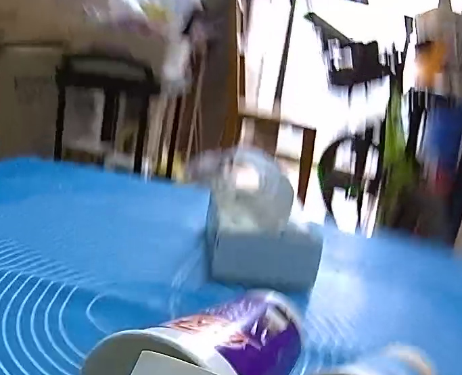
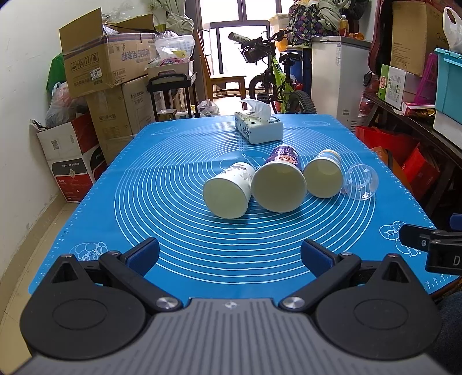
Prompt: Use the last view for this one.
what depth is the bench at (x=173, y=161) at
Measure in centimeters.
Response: 47.7 cm

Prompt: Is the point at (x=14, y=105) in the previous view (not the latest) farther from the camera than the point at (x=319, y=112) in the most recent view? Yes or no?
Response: no

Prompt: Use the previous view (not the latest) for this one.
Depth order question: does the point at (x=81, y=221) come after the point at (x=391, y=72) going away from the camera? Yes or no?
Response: no

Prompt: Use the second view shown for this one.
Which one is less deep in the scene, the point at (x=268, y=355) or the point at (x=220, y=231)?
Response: the point at (x=268, y=355)

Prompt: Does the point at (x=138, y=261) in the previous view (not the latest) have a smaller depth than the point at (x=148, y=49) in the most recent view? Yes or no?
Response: yes

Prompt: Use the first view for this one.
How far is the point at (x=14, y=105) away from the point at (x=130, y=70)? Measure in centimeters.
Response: 23.5 cm

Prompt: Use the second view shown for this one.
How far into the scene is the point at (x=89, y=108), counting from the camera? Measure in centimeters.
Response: 82.7 cm

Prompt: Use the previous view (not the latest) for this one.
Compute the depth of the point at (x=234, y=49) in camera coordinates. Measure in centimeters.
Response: 197.6 cm

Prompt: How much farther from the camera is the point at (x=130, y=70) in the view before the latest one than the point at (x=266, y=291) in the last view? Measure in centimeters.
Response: 65.6 cm

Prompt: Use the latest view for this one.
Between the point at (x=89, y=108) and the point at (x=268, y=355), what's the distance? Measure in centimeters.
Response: 113.2 cm

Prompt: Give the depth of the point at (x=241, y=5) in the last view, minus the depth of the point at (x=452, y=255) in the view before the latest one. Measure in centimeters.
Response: 157.5 cm

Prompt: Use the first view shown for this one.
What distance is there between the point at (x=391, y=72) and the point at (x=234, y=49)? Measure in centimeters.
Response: 71.7 cm

